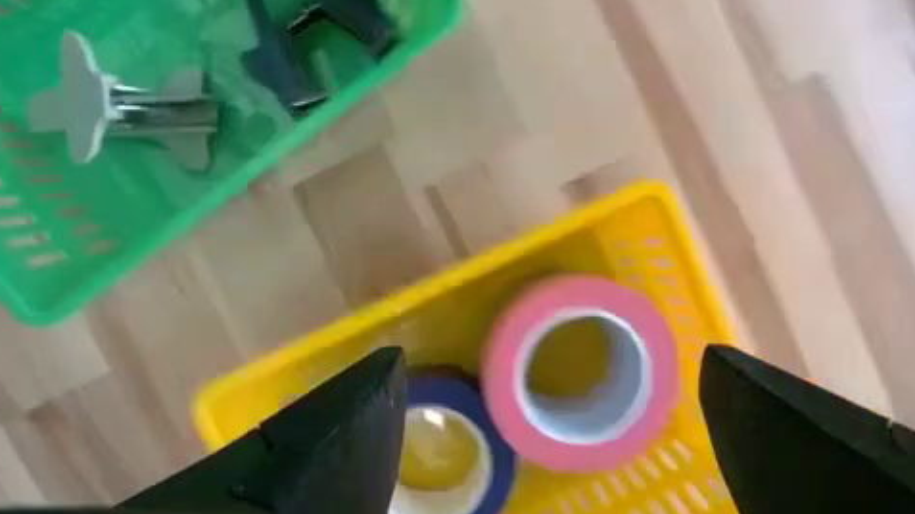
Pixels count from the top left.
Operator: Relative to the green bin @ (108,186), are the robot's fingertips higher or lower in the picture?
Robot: Lower
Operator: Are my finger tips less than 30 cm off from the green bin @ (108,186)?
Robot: Yep
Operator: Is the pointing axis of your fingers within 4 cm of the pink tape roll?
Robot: Nope
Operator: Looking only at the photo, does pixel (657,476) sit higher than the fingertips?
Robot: Nope
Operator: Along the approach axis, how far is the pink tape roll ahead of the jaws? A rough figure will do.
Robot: Approximately 11 cm
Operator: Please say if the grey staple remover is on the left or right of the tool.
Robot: Left
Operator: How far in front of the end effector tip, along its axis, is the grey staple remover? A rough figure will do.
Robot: Approximately 8 cm
